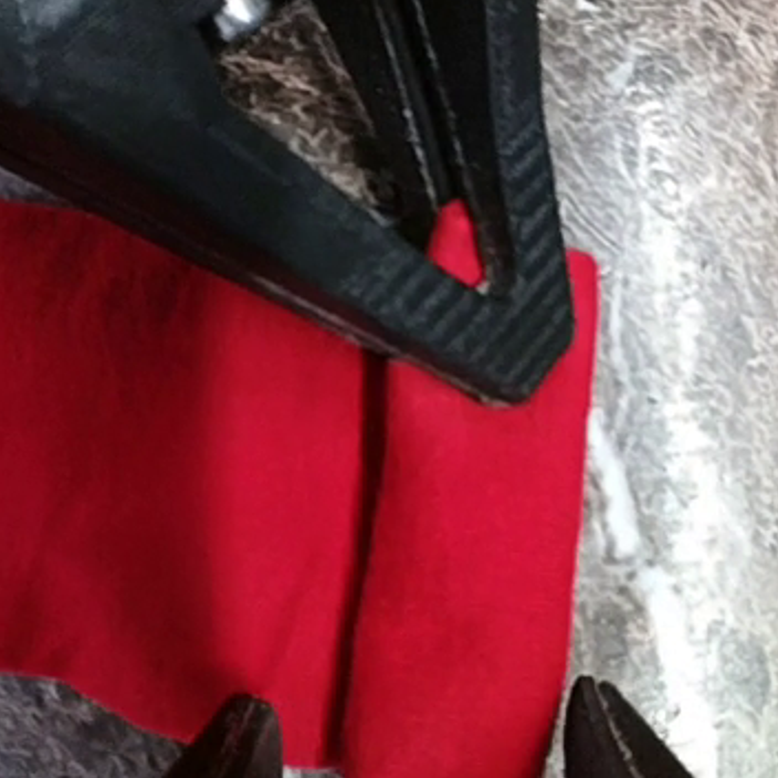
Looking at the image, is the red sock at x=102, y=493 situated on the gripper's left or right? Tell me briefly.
Left!
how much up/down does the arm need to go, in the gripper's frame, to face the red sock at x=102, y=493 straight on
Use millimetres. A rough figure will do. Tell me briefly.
Jog 15 millimetres up.
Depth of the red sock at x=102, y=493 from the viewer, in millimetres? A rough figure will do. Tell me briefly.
Estimated at 110 millimetres.
